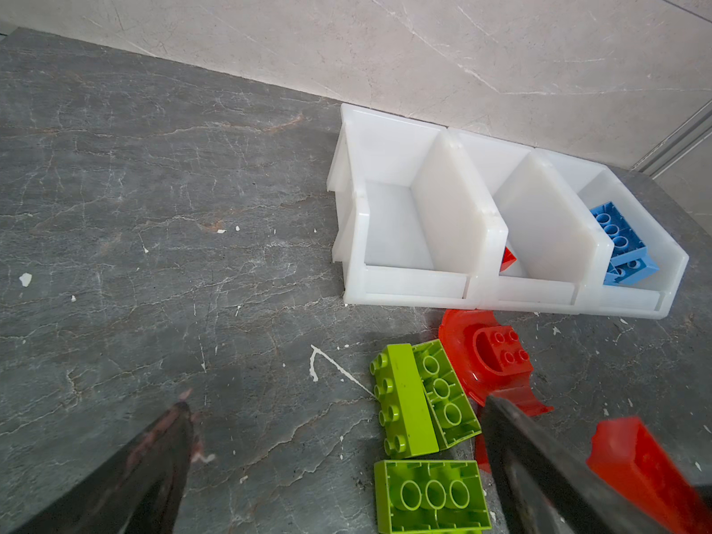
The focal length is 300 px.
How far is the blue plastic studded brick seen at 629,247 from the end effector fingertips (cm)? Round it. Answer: ~39 cm
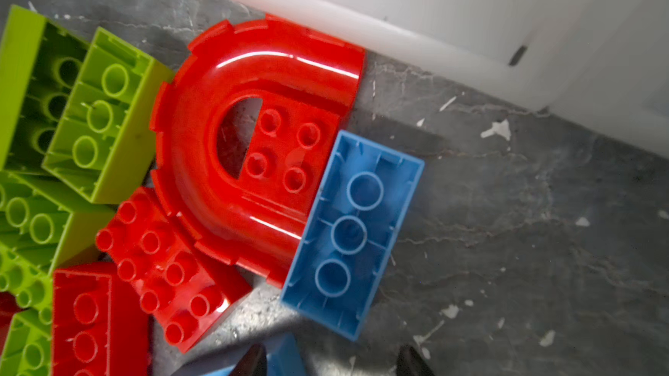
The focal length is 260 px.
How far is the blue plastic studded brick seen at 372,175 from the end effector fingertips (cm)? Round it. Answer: ~6 cm
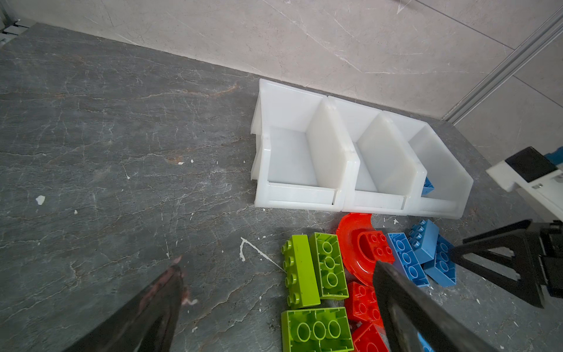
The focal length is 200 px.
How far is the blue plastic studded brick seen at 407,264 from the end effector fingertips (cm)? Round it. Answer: ~25 cm
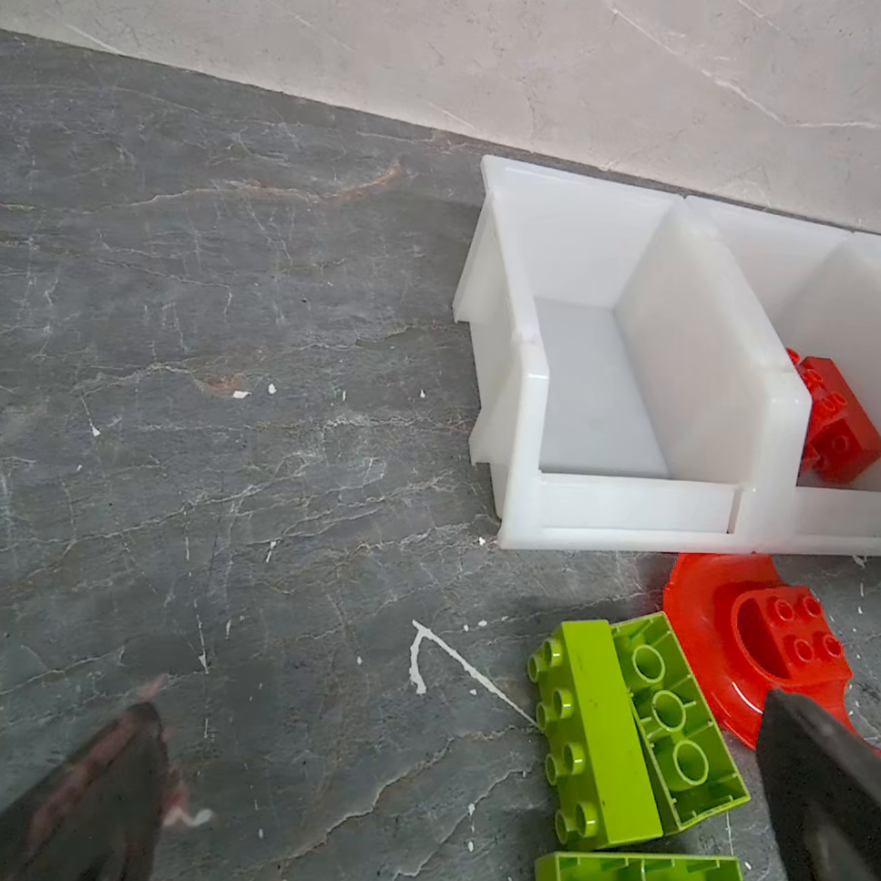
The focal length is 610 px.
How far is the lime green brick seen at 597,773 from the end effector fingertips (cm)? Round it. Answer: ~12 cm
